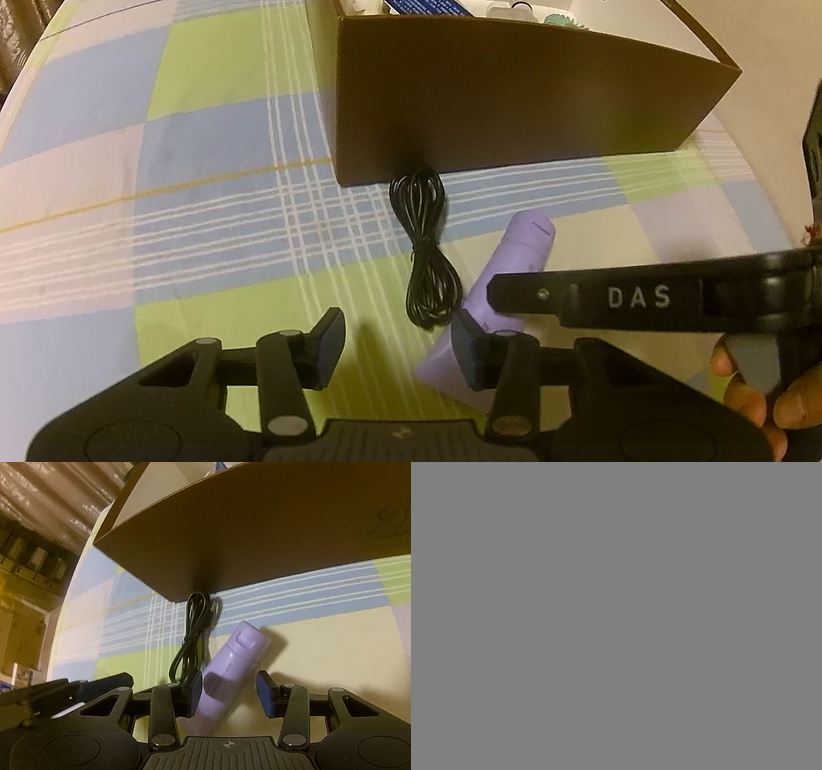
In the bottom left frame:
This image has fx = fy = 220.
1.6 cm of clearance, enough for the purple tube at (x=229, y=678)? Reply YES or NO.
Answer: NO
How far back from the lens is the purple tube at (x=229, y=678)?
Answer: Approximately 163 mm.
